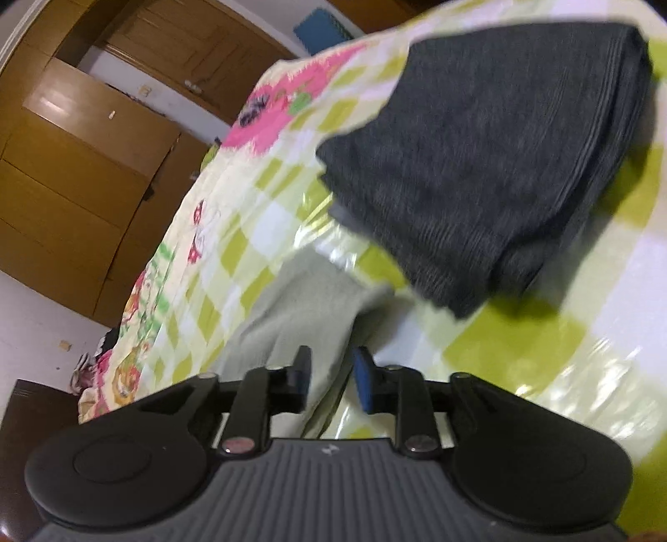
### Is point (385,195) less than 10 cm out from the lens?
no

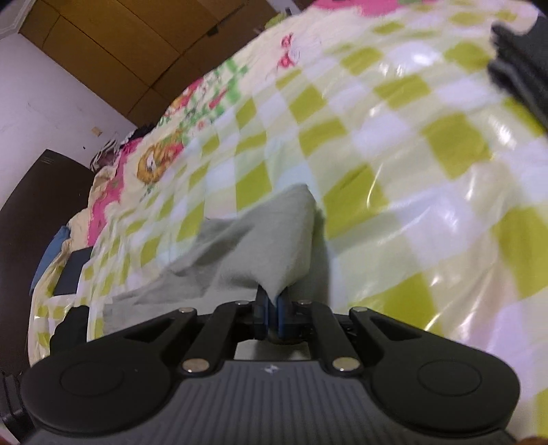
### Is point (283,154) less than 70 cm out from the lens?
yes

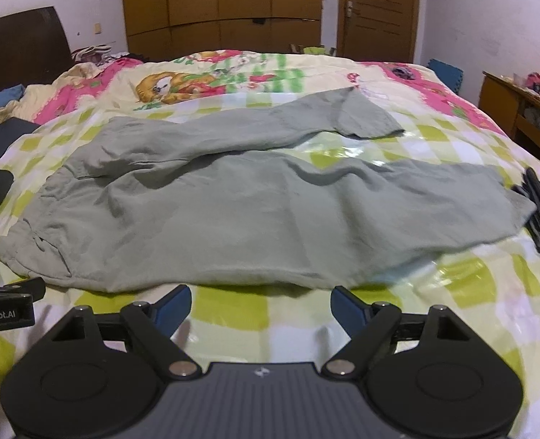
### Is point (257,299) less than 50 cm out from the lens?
yes

